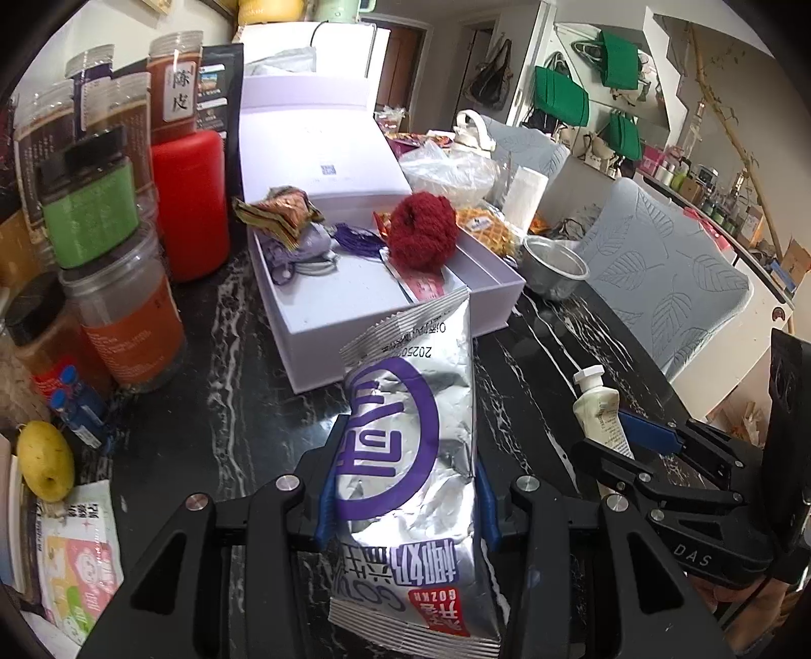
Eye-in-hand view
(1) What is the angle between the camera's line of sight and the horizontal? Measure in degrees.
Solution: 43
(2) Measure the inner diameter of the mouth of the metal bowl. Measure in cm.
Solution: 8.8
